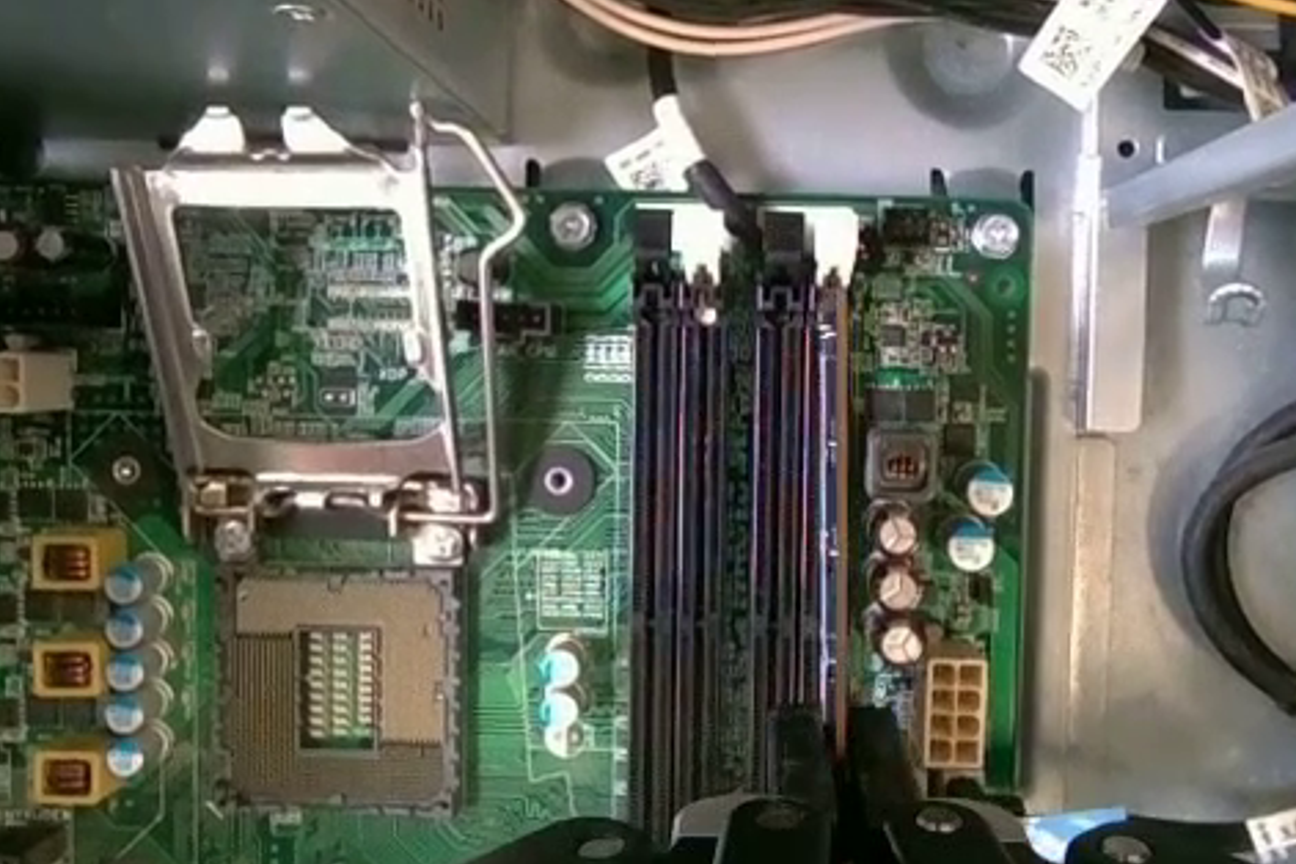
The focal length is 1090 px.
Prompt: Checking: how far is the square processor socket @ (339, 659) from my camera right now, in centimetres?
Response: roughly 18.6 centimetres

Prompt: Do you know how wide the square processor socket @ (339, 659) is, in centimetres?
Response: roughly 3.9 centimetres

